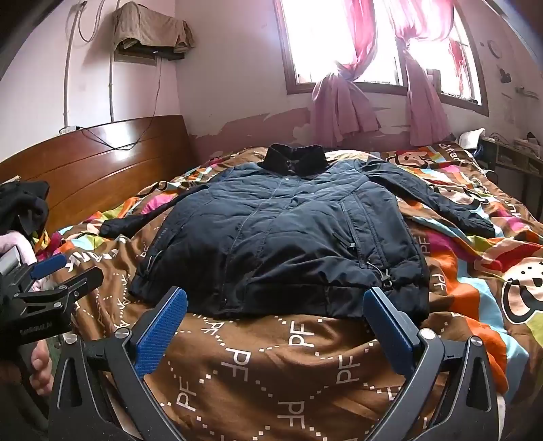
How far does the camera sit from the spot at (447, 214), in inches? Somewhere near 15.3 in.
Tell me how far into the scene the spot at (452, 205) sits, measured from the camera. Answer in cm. Around 43.3 cm.
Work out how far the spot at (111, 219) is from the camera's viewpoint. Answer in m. Approximately 0.617 m.
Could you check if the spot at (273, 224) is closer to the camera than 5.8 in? No.
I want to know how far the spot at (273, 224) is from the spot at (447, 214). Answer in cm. I'd say 44.1 cm.
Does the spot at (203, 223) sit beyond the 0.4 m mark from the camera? No.
